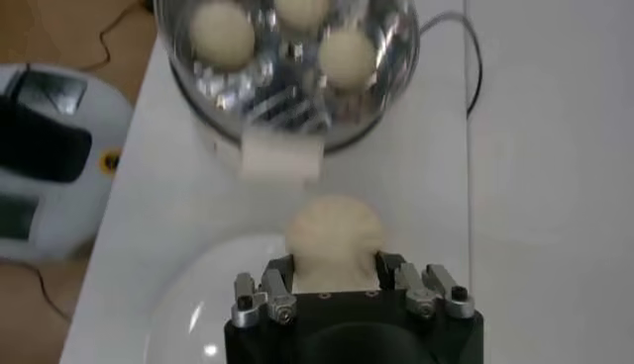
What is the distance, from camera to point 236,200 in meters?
0.510

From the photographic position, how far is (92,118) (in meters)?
0.962

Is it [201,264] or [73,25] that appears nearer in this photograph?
[201,264]

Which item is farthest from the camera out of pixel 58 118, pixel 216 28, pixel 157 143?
pixel 58 118

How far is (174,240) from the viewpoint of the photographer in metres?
0.472

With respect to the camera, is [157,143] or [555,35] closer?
[157,143]

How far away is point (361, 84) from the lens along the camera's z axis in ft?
1.390

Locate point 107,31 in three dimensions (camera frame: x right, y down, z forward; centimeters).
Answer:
(-82.9, -61.4, 126.0)

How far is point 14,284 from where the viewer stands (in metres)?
1.010

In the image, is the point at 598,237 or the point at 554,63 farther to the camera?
the point at 554,63

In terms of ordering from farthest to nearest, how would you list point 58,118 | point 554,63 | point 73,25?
point 73,25 → point 58,118 → point 554,63

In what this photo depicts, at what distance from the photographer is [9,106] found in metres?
0.746

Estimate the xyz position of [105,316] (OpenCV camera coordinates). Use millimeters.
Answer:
(-282, 168, 425)

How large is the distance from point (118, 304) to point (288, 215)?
26.4 cm

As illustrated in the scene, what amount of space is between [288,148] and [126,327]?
1.082 ft

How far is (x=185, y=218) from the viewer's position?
0.484 meters

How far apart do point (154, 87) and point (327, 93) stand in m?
0.295

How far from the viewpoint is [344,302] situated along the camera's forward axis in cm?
15.6

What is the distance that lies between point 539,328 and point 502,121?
41.0cm

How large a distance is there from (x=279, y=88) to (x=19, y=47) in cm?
133.6

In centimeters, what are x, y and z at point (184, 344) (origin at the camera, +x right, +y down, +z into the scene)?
(-17.9, 20.8, 43.0)

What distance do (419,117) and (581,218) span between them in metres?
0.404

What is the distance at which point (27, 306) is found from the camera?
1.006 meters
